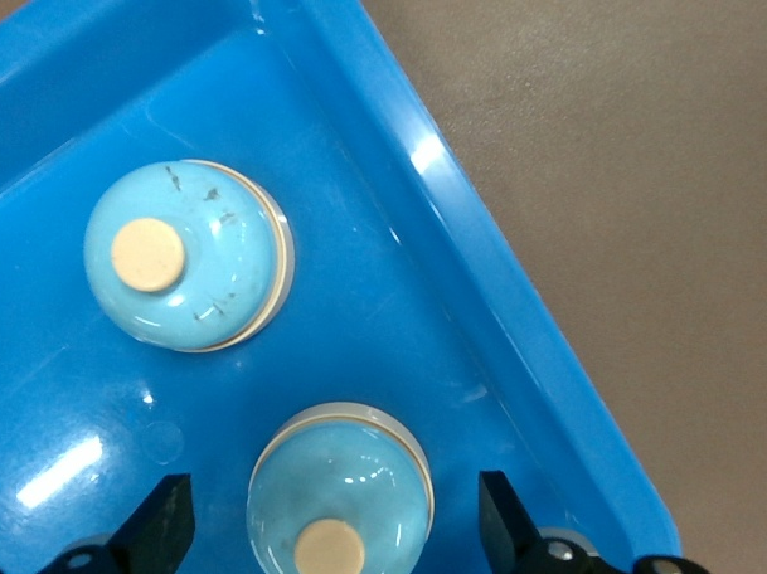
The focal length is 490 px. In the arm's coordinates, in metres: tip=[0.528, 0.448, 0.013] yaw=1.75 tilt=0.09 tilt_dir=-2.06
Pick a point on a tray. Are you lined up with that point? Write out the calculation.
Tray: at (412, 315)
Where the gripper would land: (334, 481)
Offset right in the image ≈ 0.026 m
Offset up in the image ≈ 0.055 m
Image right, in the arm's axes = (cos(yaw), sin(yaw)) = (cos(1.75), sin(1.75)) = (-0.178, 0.984)
Image up, in the arm's axes = (-sin(yaw), cos(yaw)) = (-0.984, -0.178)
Move = offset right × image right + offset up × image up = 0.026 × (-0.178, 0.984) + 0.055 × (-0.984, -0.178) = (-0.059, 0.016) m
New position = tip + move = (0.528, 0.448) + (-0.059, 0.016) = (0.469, 0.464) m
Distance to move = √((-0.059)² + 0.016²) = 0.061 m
Lined up (within 0.02 m)? 0.061 ≥ 0.02, so no
